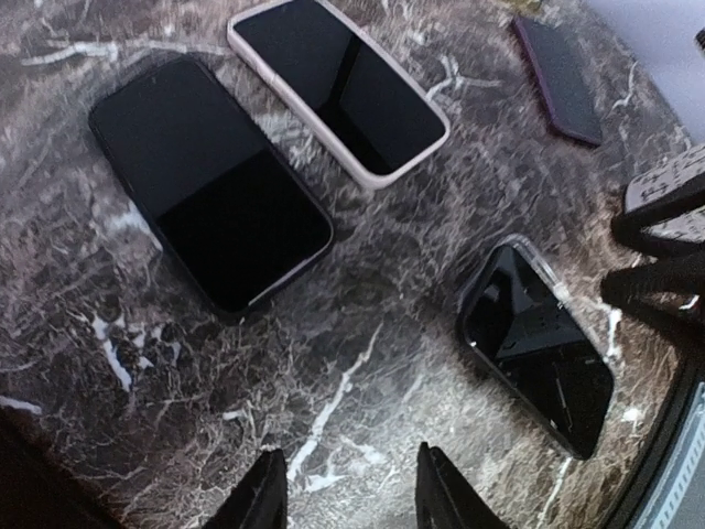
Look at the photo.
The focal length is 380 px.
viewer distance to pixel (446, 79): 25 cm
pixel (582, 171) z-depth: 27 cm
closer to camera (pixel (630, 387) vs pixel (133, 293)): Pixel (133, 293)
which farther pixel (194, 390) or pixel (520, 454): Pixel (520, 454)
